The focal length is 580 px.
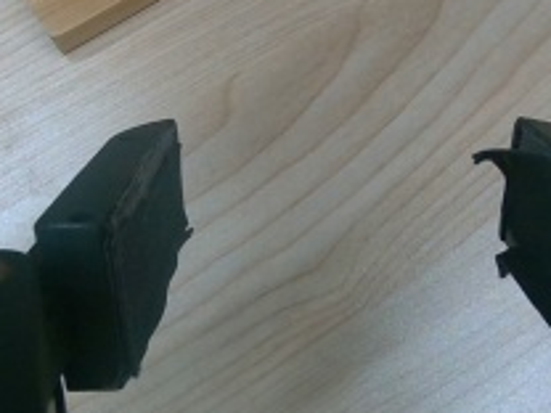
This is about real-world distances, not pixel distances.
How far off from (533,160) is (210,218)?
0.339 ft

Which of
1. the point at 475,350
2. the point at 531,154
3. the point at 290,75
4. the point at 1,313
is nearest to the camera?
the point at 1,313

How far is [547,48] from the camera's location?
0.187m

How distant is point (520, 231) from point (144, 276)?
0.066 meters

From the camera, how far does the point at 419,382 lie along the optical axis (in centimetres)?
16.4

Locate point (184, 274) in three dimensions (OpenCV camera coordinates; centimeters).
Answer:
(-2.7, 2.0, 17.3)

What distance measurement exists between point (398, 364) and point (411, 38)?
105mm

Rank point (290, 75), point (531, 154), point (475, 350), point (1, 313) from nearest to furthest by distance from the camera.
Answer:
1. point (1, 313)
2. point (531, 154)
3. point (475, 350)
4. point (290, 75)

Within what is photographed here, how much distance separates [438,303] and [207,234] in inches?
2.82

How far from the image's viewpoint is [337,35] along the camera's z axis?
190mm

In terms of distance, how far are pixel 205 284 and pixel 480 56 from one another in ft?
0.382

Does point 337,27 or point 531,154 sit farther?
point 337,27

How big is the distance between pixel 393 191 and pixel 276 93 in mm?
49

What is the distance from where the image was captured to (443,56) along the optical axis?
7.38 inches

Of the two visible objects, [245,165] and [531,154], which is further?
[245,165]

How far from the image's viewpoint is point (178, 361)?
16.7 centimetres

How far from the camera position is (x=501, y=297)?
16.9 centimetres

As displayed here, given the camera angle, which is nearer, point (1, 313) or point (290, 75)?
point (1, 313)

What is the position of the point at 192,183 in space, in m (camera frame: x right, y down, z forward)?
(-0.025, -0.007, 0.179)

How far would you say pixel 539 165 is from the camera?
0.095 metres

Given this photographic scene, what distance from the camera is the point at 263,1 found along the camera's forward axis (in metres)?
0.194

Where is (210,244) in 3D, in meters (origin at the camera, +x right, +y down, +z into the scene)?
(-0.019, 0.011, 0.175)

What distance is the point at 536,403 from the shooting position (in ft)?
0.531
